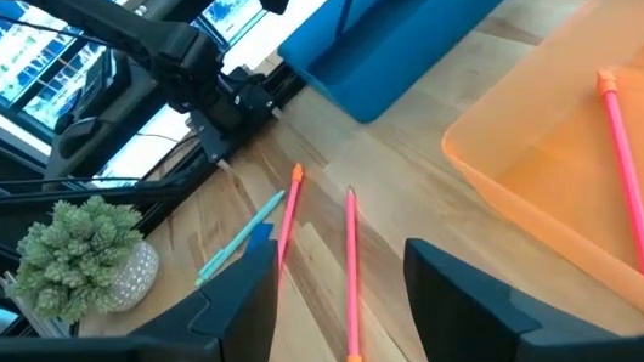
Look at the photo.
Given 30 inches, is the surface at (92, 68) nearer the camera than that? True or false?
false
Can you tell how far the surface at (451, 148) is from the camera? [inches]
10.9 inches
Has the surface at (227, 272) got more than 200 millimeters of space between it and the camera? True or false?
false
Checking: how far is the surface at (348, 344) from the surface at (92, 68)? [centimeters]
120.2 centimeters
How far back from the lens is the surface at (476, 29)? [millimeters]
434 millimeters
